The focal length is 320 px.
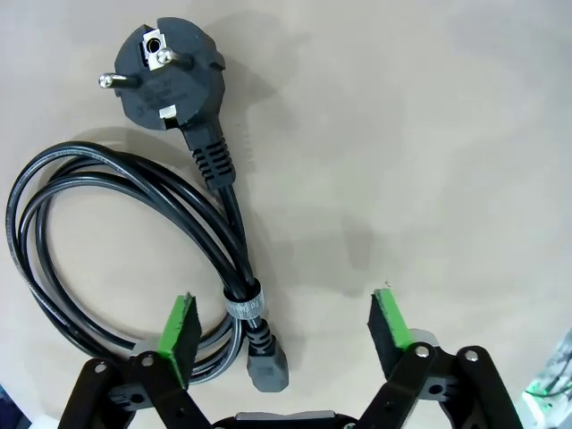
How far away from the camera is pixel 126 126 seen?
0.421 feet

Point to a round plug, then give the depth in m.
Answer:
(171,80), 0.091 m

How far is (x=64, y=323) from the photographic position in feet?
0.577

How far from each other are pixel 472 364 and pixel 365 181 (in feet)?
0.282

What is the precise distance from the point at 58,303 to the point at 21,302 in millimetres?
47

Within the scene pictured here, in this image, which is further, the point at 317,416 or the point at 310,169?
the point at 310,169

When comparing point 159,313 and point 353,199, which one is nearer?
point 353,199

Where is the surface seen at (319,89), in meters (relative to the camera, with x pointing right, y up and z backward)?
(0.014, 0.052, -0.121)

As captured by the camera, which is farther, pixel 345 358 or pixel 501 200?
pixel 345 358

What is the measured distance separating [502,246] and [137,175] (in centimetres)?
18.5

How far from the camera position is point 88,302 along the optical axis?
0.173 metres

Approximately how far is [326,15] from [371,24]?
0.018m

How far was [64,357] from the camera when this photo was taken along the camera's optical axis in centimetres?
20.3

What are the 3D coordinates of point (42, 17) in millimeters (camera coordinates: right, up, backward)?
(-119, 100, -102)

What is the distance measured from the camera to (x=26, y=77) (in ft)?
0.377

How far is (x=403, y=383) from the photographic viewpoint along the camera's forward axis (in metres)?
0.081

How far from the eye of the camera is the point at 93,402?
2.84 inches

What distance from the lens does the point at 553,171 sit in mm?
130
